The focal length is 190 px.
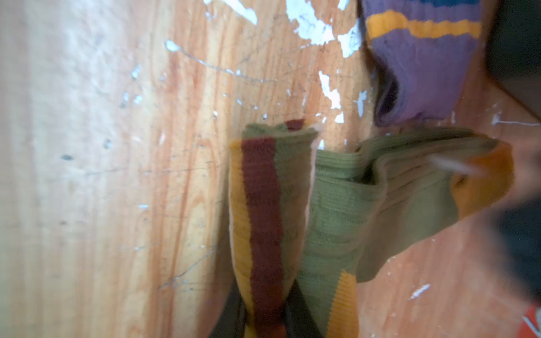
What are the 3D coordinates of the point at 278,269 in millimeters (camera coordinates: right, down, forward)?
(5, 33, 63)

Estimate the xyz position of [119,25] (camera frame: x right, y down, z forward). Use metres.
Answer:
(-0.050, -0.045, 0.066)

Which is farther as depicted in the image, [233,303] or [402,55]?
[402,55]

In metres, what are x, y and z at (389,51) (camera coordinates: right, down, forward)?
(0.065, -0.054, 0.097)

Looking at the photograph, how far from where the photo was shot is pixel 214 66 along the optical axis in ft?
0.262

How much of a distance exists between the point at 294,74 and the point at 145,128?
0.071 meters

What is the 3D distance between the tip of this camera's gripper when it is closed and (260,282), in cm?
3.4

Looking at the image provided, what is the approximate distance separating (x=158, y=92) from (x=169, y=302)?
0.089 m

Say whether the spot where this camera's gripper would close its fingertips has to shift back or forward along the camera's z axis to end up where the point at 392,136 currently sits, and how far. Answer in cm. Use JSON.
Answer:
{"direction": "forward", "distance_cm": 3.0}

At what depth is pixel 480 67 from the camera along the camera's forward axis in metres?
0.161

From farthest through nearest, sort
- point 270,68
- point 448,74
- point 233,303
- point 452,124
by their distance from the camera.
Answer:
point 452,124 > point 448,74 > point 270,68 > point 233,303

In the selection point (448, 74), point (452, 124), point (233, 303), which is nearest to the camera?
point (233, 303)

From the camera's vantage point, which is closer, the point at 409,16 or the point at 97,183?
the point at 97,183

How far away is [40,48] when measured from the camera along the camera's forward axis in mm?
59

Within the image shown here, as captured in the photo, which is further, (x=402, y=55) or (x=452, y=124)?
(x=452, y=124)

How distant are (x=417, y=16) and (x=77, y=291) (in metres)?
0.206

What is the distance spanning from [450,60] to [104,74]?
0.599ft

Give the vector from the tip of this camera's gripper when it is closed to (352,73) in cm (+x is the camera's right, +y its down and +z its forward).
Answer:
(5.2, -9.9, 1.4)

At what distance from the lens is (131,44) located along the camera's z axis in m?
0.068

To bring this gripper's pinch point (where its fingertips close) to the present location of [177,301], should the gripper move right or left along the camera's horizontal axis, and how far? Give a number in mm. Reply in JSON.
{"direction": "left", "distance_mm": 40}

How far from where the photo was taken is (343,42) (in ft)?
0.336

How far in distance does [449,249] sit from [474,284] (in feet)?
0.348

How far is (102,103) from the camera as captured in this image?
0.068m

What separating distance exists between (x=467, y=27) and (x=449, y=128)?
2.49 inches

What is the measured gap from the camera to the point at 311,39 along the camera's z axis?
95 millimetres

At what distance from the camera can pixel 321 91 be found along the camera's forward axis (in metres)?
0.102

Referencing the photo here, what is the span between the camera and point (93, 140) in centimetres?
6.8
